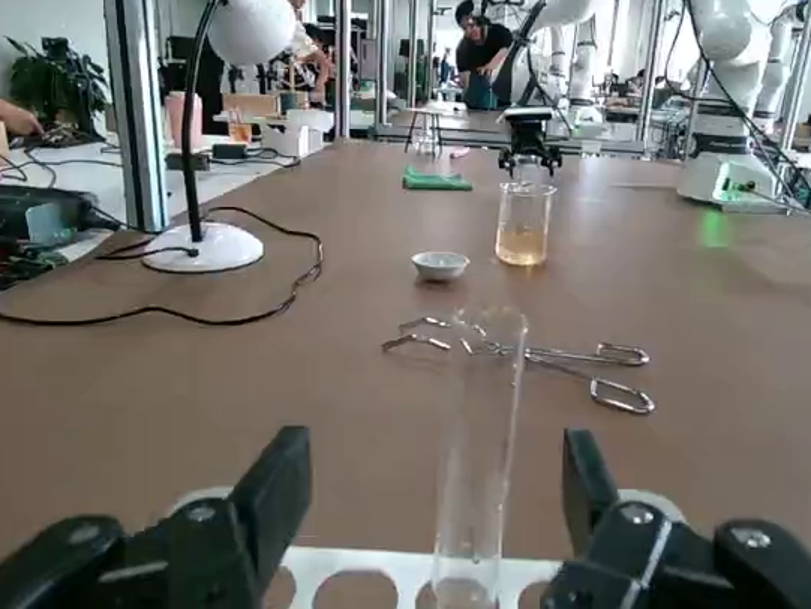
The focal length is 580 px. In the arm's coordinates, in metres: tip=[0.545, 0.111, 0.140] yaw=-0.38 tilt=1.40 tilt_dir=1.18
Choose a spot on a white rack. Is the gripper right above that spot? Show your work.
White rack: pixel (363, 581)
Spot straight below the gripper: (439, 445)
Gap right in the picture ≈ -0.021 m
Gap up in the picture ≈ -0.003 m
Picture right, in the arm's axes = (cos(yaw), sin(yaw)) = (cos(-0.38), sin(-0.38)) = (0.929, -0.371)
Picture up, in the arm's axes = (-sin(yaw), cos(yaw)) = (0.371, 0.929)
Move = gap right · picture right + gap up · picture up = -0.021 · (0.929, -0.371) + (-0.003) · (0.371, 0.929) = (-0.021, 0.005) m
Target = tip + move = (0.545, 0.111) + (-0.021, 0.005) = (0.524, 0.116) m
Length of the move = √((-0.021)² + 0.005²) = 0.022 m
Lined up (within 0.02 m)? 0.022 ≥ 0.02, so no
